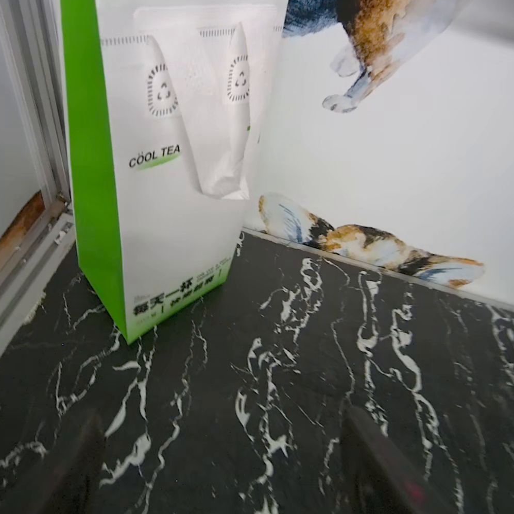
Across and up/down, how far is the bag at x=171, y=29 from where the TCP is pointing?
Adjust 2.6 cm left and 9.4 cm up.

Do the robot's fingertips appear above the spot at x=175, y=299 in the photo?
No.

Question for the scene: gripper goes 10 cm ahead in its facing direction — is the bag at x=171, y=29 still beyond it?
Yes.

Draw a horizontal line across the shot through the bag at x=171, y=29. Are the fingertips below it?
Yes.

